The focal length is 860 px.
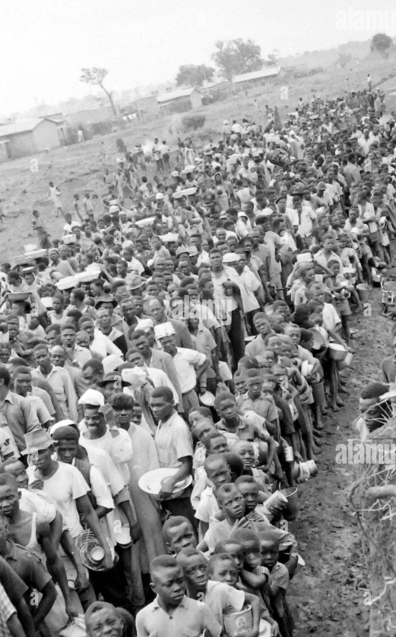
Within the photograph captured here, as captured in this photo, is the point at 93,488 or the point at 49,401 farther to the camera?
the point at 49,401

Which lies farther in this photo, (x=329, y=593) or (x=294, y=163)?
(x=294, y=163)

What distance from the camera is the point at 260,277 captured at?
11878 millimetres

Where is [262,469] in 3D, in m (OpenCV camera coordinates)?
(0.50, 1.17, 6.60)

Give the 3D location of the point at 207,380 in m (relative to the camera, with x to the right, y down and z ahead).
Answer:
(0.10, 0.61, 8.43)

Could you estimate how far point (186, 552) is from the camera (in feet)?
15.0

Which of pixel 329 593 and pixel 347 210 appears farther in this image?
pixel 347 210

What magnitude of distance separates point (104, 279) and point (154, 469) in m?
5.80

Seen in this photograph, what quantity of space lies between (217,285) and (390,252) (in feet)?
24.4

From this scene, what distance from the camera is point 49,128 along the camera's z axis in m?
46.9

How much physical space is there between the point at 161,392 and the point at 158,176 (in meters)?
24.4

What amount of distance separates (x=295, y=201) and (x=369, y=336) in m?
3.39

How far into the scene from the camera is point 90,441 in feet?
19.5

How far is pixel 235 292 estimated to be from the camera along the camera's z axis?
10343 millimetres

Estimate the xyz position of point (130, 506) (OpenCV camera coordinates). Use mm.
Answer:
(-472, 1316, 5984)

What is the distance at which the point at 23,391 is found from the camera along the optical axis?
7.06m

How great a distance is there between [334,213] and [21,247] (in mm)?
16047

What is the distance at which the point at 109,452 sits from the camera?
5911 millimetres

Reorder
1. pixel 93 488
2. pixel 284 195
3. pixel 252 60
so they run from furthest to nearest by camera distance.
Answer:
pixel 252 60, pixel 284 195, pixel 93 488

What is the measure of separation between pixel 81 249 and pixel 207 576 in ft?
36.8

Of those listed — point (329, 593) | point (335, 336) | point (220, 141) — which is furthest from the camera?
point (220, 141)

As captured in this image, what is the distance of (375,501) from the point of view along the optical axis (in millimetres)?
4679

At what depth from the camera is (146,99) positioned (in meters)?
57.1
